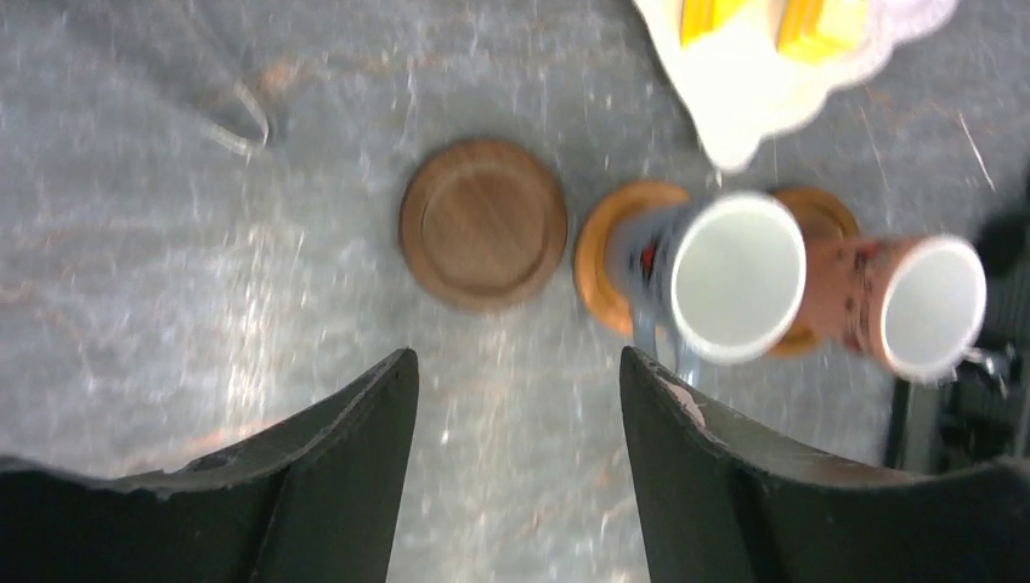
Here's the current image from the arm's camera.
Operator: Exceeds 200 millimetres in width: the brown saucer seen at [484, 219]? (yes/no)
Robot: no
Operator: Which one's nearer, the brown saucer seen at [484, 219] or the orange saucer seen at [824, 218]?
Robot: the brown saucer
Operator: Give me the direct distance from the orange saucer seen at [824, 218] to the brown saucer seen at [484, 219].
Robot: 21.7 centimetres
